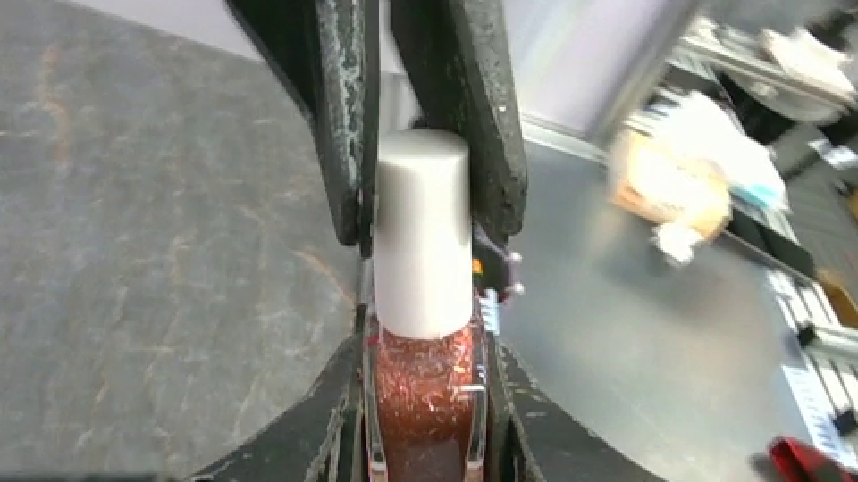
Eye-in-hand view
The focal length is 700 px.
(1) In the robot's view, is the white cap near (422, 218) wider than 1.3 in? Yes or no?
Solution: no
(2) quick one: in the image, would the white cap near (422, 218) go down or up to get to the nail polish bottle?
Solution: down
